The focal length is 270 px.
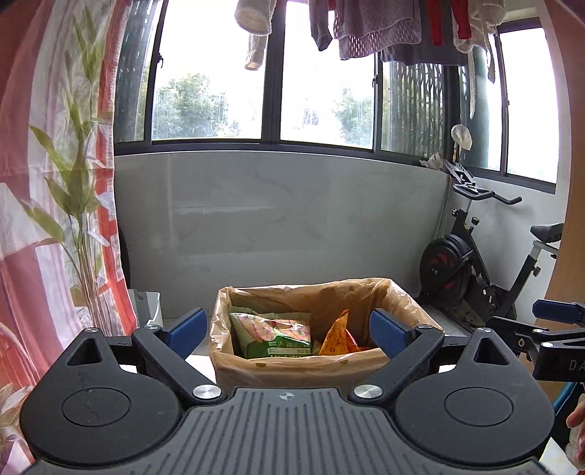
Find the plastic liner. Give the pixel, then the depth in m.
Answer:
(221,322), 0.337 m

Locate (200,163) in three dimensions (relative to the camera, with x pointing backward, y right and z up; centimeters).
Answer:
(-134.1, -45.2, 44.0)

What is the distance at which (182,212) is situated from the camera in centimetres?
139.1

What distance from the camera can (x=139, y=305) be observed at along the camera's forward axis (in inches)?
43.94

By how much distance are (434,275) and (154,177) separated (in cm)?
182.9

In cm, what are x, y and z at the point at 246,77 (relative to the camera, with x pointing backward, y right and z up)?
(-138.2, -23.8, 100.4)

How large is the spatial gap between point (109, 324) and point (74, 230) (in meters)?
0.293

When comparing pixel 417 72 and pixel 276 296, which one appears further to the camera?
pixel 417 72

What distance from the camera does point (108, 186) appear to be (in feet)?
2.121

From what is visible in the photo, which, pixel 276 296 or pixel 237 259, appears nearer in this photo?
pixel 276 296

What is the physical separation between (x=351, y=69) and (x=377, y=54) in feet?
0.893

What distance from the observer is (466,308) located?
1.546 metres

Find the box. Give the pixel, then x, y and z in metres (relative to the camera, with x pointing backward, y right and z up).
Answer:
[402, 307], at (-0.412, 0.187, -0.096)

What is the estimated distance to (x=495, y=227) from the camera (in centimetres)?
143.7

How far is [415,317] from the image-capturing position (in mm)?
374

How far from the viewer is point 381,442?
43mm

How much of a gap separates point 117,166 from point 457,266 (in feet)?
6.705

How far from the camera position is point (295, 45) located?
54.41 inches
